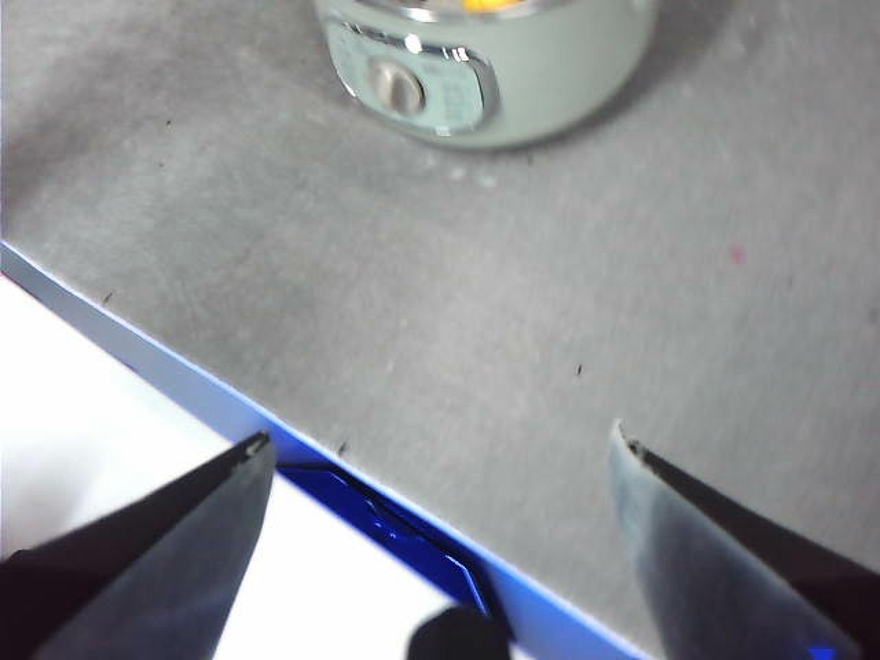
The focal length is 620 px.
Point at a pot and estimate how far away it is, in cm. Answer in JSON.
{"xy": [550, 70], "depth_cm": 37.7}
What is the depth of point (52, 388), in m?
0.446
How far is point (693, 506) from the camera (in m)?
0.098
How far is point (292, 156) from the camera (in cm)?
48.6
